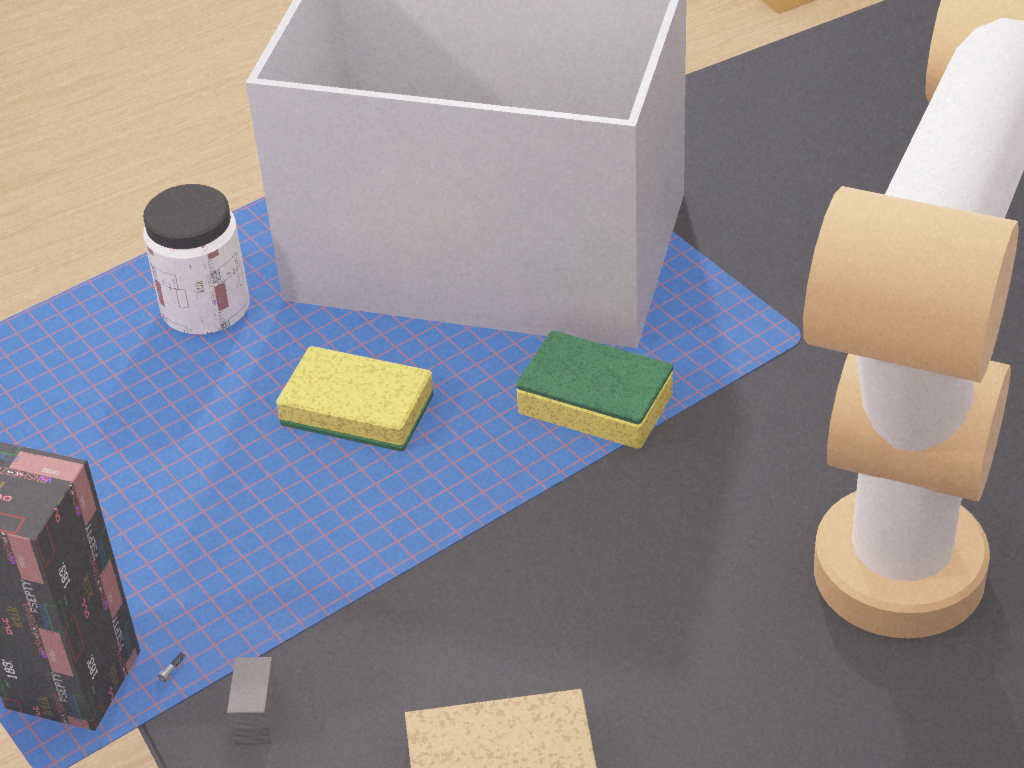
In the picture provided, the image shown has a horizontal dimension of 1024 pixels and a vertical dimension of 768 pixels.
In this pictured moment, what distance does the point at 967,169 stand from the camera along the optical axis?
1.176 meters

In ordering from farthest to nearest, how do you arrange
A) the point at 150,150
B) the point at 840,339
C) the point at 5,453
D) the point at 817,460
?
the point at 150,150 > the point at 817,460 > the point at 5,453 > the point at 840,339

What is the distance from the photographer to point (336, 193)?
1.592m

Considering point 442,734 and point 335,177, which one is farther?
point 335,177

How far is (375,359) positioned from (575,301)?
16.4 centimetres

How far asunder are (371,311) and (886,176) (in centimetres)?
46.8

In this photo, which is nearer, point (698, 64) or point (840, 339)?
point (840, 339)

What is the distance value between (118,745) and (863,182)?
40.73 inches

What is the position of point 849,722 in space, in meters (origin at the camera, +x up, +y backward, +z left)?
(-0.226, -1.356, -0.225)

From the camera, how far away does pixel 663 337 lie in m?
1.634

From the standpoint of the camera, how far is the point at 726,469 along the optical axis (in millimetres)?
1528

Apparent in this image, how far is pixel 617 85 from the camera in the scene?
1.694 meters

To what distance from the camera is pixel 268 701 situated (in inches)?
53.41

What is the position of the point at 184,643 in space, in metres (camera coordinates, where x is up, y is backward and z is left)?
(-0.182, -1.431, 0.230)

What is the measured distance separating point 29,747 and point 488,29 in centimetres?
69.5

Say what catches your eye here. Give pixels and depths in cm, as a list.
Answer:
- box (58, 592): 128.8 cm
- jar (195, 259): 160.1 cm

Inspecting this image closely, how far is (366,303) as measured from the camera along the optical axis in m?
1.668

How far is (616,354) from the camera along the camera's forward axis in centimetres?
157.5
